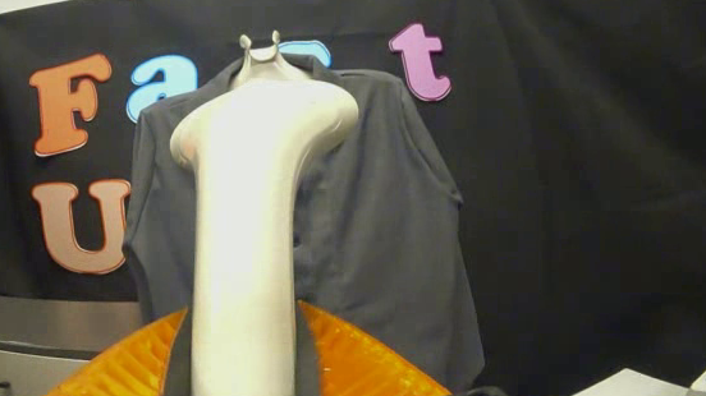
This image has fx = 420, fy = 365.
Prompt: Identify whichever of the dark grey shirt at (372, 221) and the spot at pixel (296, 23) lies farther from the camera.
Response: The spot at pixel (296, 23)

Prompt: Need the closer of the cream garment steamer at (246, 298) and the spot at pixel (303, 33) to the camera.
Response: The cream garment steamer at (246, 298)

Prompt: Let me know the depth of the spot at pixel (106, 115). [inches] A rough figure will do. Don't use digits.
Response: Forty-one inches

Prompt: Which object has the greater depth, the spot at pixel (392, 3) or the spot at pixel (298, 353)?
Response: The spot at pixel (392, 3)

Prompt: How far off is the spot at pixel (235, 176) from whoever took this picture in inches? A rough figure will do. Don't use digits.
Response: Six inches

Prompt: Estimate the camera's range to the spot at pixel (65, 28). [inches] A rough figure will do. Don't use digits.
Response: Forty inches

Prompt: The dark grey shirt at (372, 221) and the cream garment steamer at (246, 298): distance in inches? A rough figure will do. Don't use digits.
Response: Seventeen inches

